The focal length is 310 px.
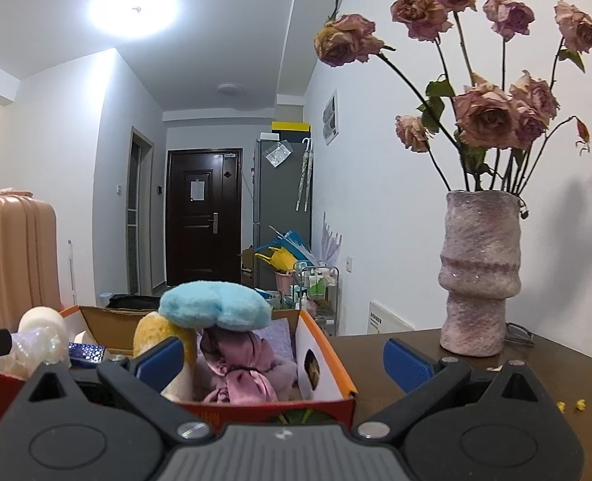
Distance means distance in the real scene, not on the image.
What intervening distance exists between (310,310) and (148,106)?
3.413 m

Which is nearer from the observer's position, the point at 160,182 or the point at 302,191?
the point at 302,191

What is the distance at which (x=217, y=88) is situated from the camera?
357.4 centimetres

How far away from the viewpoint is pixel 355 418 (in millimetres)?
253

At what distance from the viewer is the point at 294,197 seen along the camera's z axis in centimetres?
297.9

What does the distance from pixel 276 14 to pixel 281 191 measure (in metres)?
1.694

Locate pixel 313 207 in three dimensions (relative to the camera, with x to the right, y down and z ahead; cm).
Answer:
(16.6, -31.4, 293.1)

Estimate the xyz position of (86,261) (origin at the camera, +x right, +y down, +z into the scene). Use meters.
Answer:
(-1.845, 0.145, 2.252)

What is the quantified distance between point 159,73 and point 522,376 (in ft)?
12.734

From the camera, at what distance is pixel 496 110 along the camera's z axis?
0.232 metres

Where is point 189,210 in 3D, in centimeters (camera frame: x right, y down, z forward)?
(-161.7, -46.9, 449.1)

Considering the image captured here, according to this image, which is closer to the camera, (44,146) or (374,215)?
(374,215)

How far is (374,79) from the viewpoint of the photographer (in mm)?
1326

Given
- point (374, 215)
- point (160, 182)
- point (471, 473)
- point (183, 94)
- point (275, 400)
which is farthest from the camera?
point (160, 182)

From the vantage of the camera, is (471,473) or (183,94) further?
(183,94)

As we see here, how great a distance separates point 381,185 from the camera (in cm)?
134.5

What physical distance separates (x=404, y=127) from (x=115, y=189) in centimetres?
306.8

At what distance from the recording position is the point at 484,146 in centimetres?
26.9

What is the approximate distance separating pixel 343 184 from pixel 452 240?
1553mm

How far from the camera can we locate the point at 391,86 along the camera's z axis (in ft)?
3.840

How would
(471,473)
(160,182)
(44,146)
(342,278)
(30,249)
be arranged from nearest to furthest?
(471,473), (30,249), (342,278), (44,146), (160,182)

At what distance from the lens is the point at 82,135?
7.203 feet

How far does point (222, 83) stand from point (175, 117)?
46.16 inches
